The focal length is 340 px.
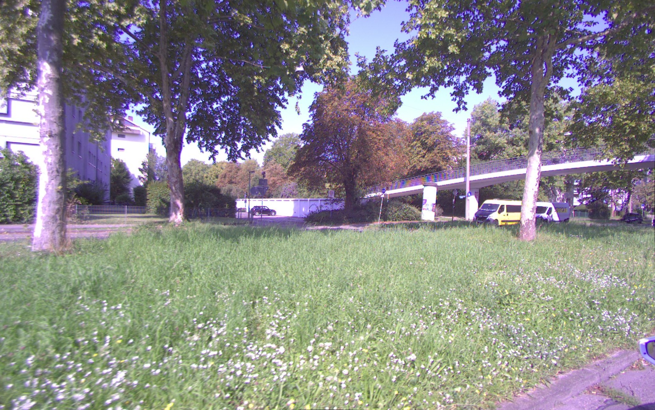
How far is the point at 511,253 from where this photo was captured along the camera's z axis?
21.3 feet

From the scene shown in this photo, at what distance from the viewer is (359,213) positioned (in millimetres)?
31063

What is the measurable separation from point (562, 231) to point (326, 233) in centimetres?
973

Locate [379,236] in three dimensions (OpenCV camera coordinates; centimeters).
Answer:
(128, 72, 872)

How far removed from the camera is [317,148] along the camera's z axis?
1097 inches

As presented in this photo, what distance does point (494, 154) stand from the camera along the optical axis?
4899 cm

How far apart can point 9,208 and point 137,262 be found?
20383 mm

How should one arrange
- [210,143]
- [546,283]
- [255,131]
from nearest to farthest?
[546,283], [255,131], [210,143]

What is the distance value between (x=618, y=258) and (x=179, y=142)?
18.8m

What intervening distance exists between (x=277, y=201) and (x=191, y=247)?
4647cm

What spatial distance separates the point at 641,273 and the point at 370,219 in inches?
1019

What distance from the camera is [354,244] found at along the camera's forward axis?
25.5ft

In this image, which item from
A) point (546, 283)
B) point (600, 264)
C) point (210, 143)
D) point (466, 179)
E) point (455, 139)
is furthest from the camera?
point (455, 139)

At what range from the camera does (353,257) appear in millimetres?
5831

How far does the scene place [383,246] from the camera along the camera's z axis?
7391 mm

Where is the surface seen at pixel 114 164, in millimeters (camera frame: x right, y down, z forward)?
(-41916, -8063, 65167)

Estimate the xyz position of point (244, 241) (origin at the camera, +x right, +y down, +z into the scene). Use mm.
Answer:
(-1833, 692, 7181)

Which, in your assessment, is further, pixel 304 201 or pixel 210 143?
pixel 304 201

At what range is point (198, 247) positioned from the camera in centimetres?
702

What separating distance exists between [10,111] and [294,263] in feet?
90.0

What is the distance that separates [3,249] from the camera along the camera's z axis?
21.3 feet

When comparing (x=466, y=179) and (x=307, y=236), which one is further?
(x=466, y=179)

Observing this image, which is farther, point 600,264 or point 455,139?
point 455,139
